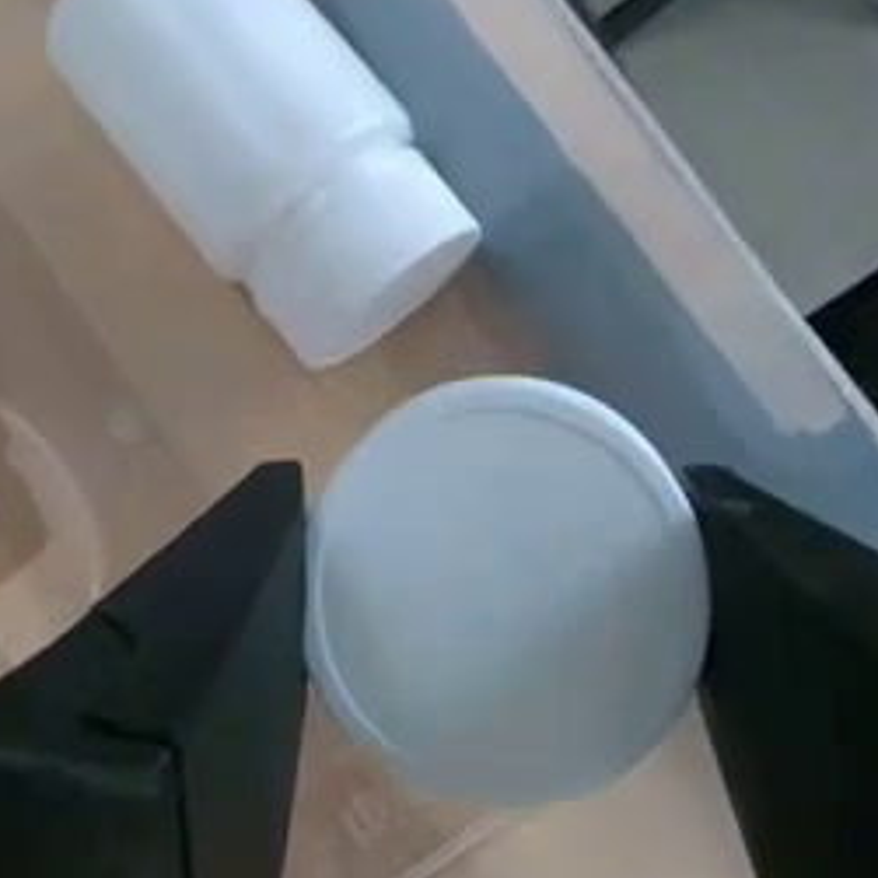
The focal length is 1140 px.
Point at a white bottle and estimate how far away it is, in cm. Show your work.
Location: (253, 120)
Endpoints: (166, 205), (351, 50)
Size in the image = √((351 − 166)² + (205 − 50)²) = 241 px
Real size ≈ 3.7 cm
Distance from the camera = focal length × real size / size in the image = 1140 × 3.7 / 241 = 17.5 cm
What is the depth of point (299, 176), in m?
0.164
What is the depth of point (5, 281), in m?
0.199
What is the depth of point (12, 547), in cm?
18.6
